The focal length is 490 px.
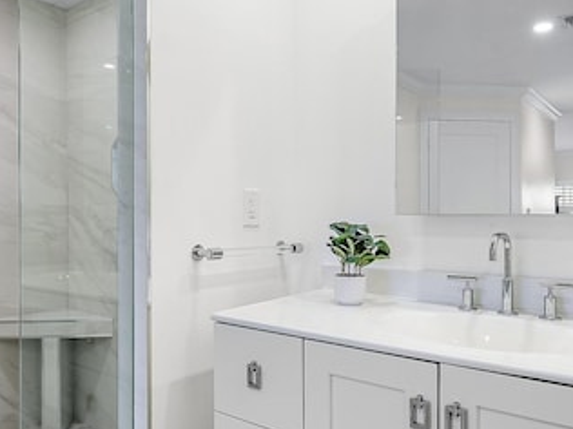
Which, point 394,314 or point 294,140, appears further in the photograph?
point 294,140

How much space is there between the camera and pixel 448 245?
5.06ft

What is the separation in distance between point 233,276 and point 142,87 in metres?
0.65

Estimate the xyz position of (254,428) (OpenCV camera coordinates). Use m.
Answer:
(-0.08, 0.54, 1.21)

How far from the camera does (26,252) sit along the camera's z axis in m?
1.21

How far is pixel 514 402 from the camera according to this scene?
88 centimetres

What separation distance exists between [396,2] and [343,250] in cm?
82

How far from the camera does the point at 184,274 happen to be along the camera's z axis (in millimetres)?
1442

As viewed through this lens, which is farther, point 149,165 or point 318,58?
point 318,58

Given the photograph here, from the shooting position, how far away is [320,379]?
1.11 meters

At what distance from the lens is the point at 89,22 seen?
1.33 m

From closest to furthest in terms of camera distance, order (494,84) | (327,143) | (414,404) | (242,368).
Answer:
1. (414,404)
2. (242,368)
3. (494,84)
4. (327,143)

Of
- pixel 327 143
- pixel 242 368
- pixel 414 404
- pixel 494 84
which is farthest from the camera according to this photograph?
pixel 327 143

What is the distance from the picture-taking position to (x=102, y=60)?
4.45ft

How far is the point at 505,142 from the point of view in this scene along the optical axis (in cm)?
145

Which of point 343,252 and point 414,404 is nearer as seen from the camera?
point 414,404

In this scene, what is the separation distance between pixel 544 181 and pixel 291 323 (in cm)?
80

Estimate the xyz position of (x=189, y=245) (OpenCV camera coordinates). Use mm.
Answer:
(-298, 95, 1457)

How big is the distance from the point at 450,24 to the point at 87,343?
1419mm

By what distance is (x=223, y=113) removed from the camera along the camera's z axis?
5.20ft

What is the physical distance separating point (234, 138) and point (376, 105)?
1.61 ft

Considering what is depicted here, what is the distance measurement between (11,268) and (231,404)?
1701mm

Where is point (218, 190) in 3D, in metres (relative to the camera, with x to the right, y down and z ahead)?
(-0.22, -0.07, 1.56)
